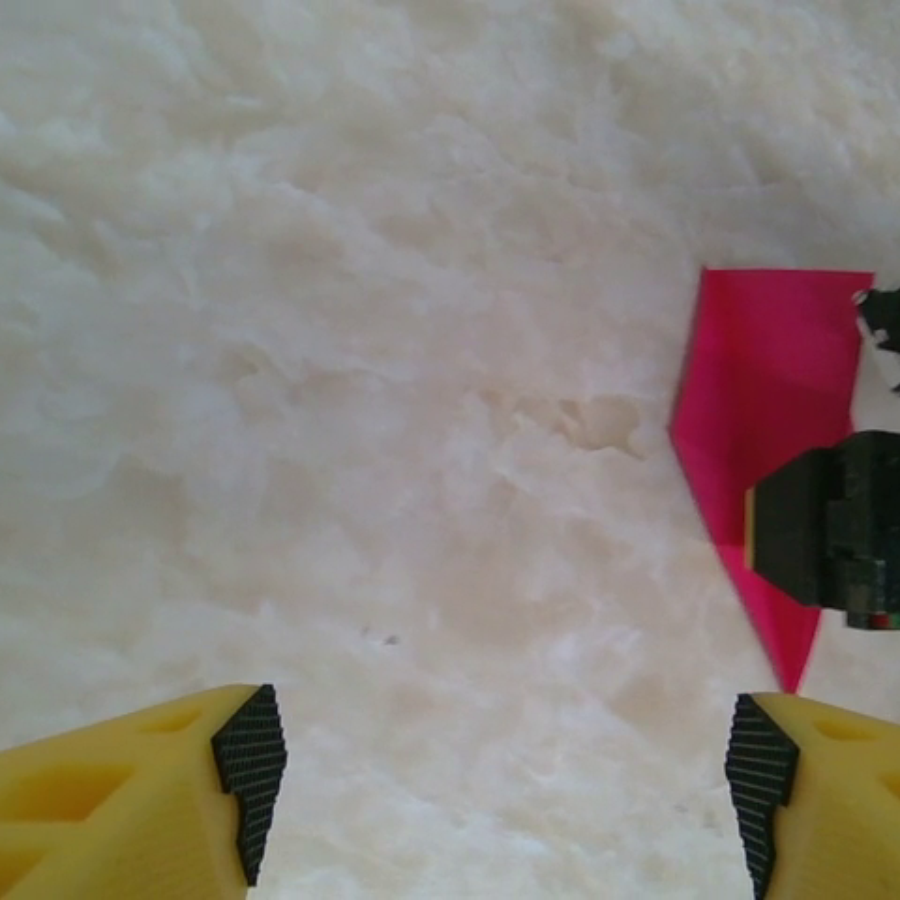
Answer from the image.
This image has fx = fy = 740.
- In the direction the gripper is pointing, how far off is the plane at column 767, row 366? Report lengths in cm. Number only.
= 27.2
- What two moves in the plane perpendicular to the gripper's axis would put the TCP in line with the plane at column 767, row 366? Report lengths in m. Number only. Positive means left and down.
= [-0.126, 0.046]
